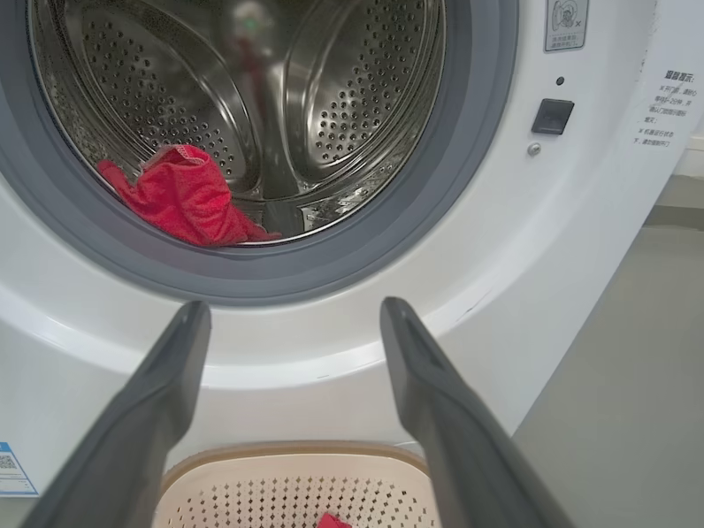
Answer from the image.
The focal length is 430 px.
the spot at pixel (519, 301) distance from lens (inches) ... 15.1
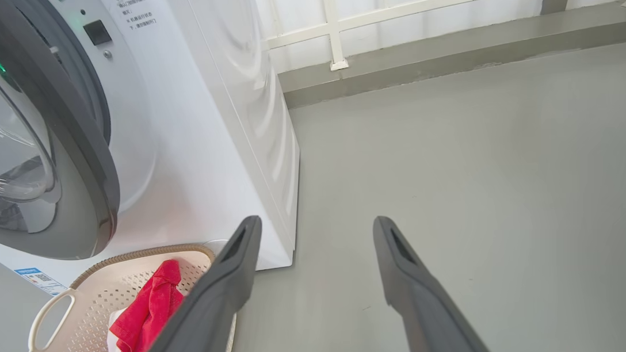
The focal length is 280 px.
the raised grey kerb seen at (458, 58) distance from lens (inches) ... 44.9
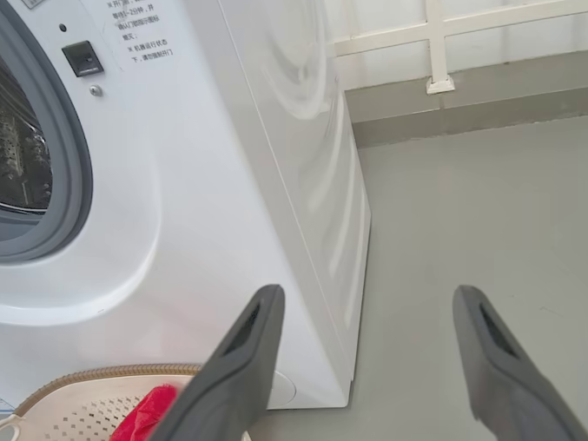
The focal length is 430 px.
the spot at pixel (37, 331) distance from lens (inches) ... 21.8
